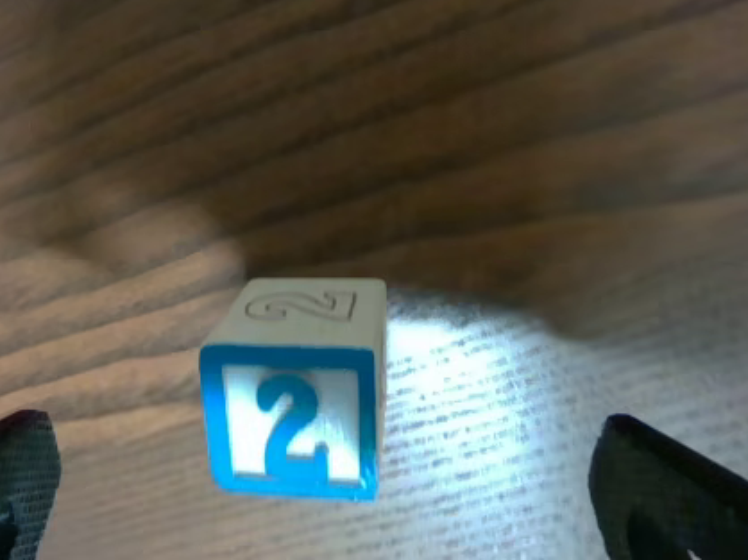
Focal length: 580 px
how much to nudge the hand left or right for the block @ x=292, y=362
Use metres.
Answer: Best guess: 0.003 m to the left.
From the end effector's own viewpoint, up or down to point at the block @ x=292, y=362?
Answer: Move the hand up.
